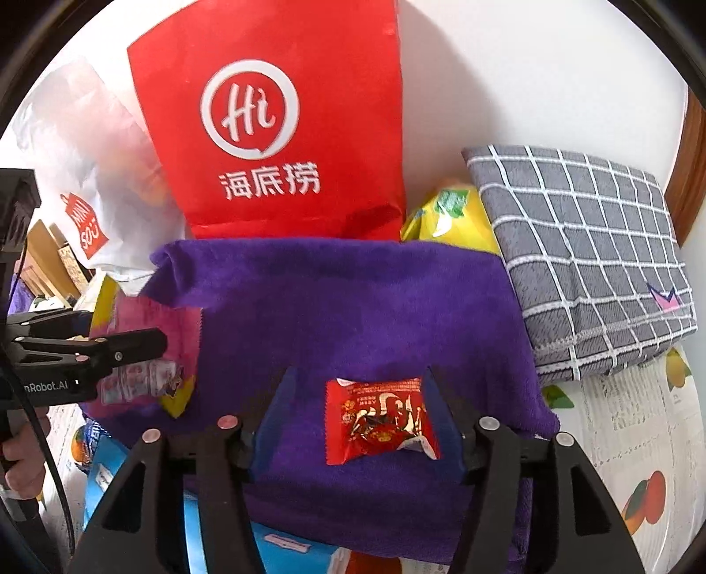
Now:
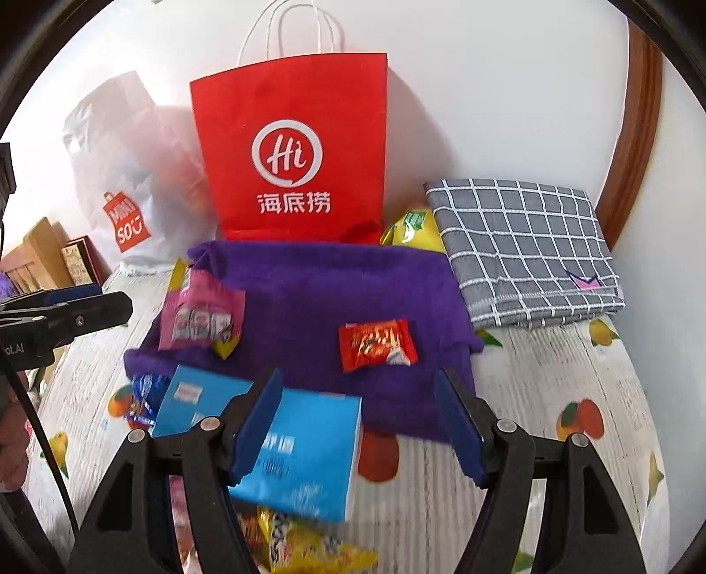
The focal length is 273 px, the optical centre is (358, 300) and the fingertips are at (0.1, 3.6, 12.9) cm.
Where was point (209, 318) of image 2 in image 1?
[146, 368]
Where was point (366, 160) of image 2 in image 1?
[369, 108]
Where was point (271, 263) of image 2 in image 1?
[240, 269]
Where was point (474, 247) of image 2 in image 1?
[543, 247]
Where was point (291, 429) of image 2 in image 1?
out of view
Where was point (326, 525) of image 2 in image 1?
out of view
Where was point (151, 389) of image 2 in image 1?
[96, 444]
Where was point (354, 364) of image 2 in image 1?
[344, 453]
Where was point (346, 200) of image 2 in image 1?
[342, 172]
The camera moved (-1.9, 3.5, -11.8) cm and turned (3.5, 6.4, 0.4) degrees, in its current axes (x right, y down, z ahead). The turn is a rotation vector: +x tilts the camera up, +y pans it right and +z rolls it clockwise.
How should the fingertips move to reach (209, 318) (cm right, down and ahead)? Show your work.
In image 1: (146, 368)
Lens distortion: too large to triangulate
Depth ≈ 23.5 cm
Right of the camera ≈ -14.4 cm
Down from the camera ≈ 1.7 cm
From the fingertips = (right, down, depth) − fingertips = (-14.4, 1.7, 23.5) − (0.1, 3.6, 12.9) = (-14.5, -1.9, 10.6) cm
Between the fingers? no
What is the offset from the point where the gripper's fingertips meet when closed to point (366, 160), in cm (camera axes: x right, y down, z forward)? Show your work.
In image 1: (369, 108)
Lens distortion: too large to triangulate
Depth ≈ 27.7 cm
Right of the camera ≈ 0.9 cm
Down from the camera ≈ -15.7 cm
From the fingertips = (right, down, depth) − fingertips = (0.9, -15.7, 27.7) − (0.1, 3.6, 12.9) = (0.8, -19.3, 14.8) cm
Between the fingers? no
